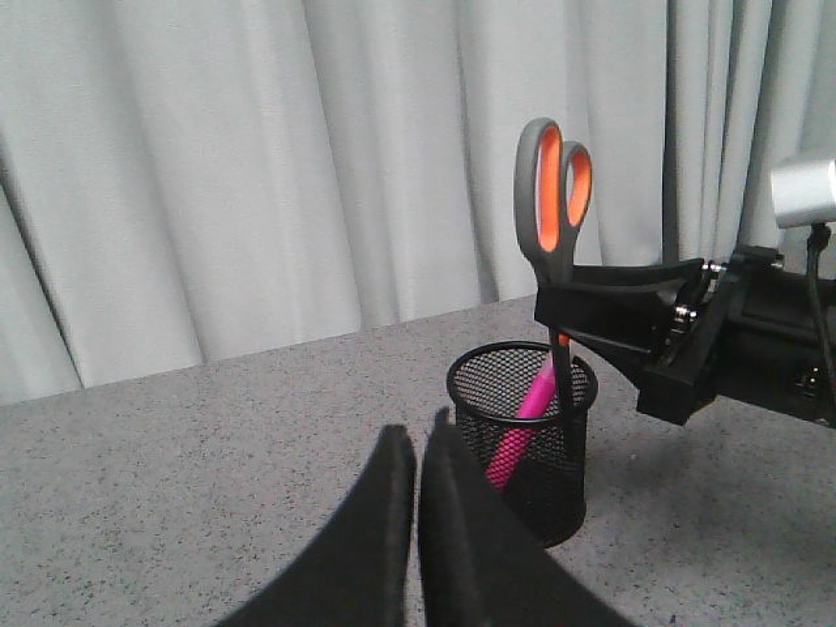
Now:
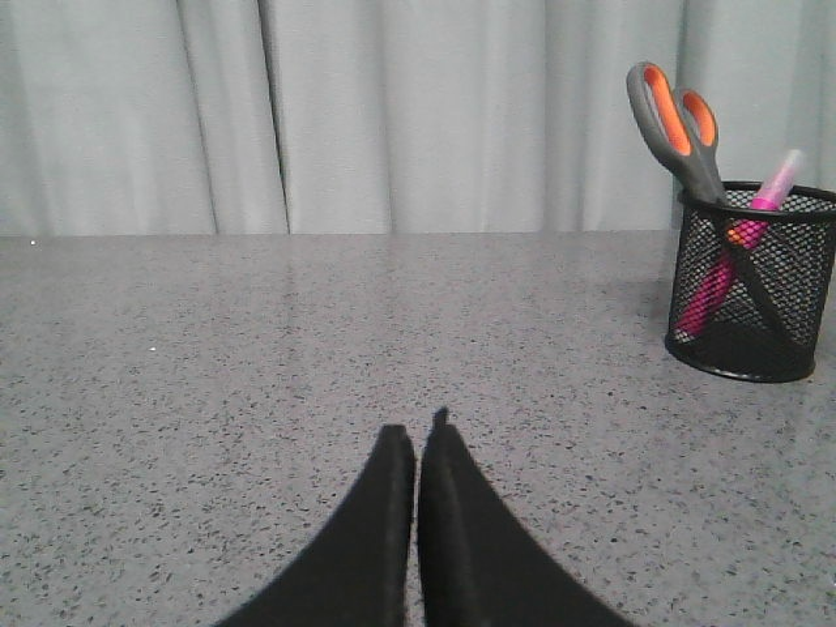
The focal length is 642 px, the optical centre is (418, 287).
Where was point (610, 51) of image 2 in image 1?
[398, 158]
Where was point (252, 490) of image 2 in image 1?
out of view
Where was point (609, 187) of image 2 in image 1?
[418, 280]
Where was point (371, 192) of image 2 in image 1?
[171, 329]
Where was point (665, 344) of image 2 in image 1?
hidden
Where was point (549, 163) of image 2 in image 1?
[357, 265]
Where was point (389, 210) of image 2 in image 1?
[196, 339]
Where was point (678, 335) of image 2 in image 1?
hidden
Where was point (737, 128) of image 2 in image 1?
hidden
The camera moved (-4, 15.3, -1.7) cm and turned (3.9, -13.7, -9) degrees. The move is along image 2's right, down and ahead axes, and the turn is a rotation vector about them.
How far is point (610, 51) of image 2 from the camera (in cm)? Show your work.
In image 1: (398, 158)
Lens distortion: small
Corrected for the turn = (398, 158) rotated by (-3.9, 13.7, 9) degrees = (570, 211)
Shift in y = 211 - 51 = 160 px
Pixels from centre = 211 - 287 = -76 px
Depth = (focal length × move down - pixels from centre × move ahead) / shift = (642 × 15.3 - (-76) × (-1.7)) / 160 = (9822.6 - 129.2) / 160 = 9693.4 / 160 = 60.6 cm
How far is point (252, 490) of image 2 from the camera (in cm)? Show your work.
In image 1: out of view, so can't triangulate
Depth by eye ≈ 27.3 cm
